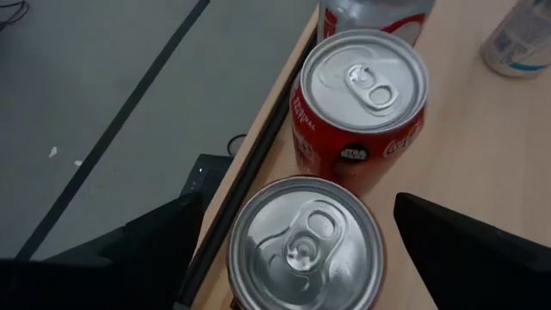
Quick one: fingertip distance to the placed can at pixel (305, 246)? About 19 millimetres.
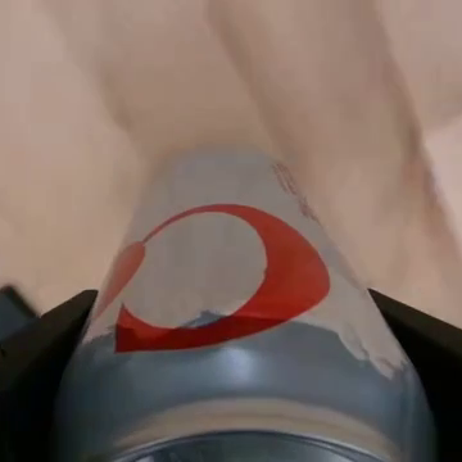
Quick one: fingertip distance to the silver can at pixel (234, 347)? About 53 millimetres.
